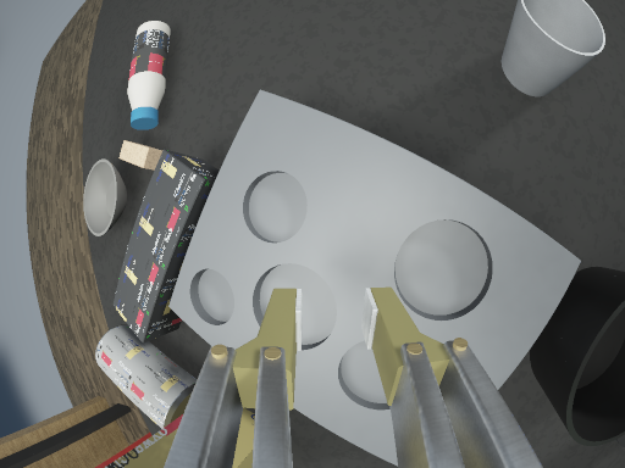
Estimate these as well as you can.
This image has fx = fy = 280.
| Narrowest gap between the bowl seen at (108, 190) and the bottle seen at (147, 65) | 4.7 centimeters |
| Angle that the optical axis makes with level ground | 71° |
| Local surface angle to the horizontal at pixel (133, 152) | 0° |
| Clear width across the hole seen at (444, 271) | 5.3 centimeters |
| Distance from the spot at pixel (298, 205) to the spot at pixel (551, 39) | 17.5 centimeters |
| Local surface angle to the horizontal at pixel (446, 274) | 0° |
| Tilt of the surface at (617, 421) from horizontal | 89° |
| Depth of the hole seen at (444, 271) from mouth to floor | 0.9 centimeters |
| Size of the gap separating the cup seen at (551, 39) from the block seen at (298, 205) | 9.4 centimeters |
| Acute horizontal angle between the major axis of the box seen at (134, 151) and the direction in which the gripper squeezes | 20° |
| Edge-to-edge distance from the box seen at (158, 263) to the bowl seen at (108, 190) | 6.3 centimeters |
